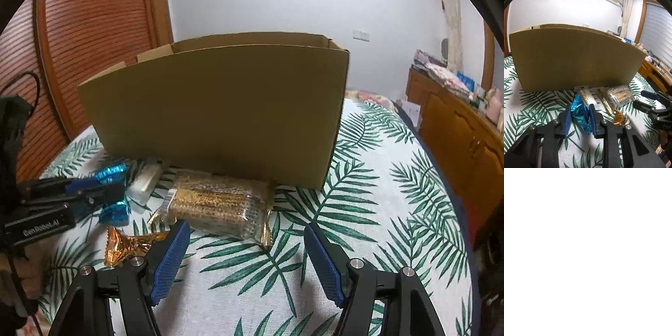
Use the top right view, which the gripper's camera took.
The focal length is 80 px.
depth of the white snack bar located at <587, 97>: 14.8 cm.
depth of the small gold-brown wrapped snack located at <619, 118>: 12.8 cm.
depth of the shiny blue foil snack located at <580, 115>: 11.2 cm.
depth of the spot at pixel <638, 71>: 122.2 cm.
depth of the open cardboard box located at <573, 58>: 11.9 cm.
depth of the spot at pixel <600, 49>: 12.3 cm.
